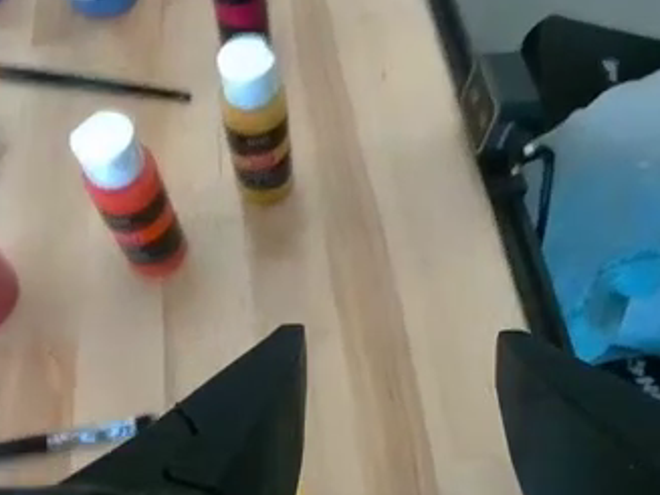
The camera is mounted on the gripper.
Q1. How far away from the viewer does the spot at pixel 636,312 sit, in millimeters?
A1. 508 mm, roughly.

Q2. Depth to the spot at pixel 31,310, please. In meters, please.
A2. 0.346 m.

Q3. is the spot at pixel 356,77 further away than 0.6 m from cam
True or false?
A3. False.

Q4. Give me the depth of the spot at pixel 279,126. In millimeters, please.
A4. Roughly 326 mm from the viewpoint.

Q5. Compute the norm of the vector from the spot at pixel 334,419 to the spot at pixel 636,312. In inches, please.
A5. Roughly 12.1 in in a straight line.

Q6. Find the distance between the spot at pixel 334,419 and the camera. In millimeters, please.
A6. 318 mm from the camera.

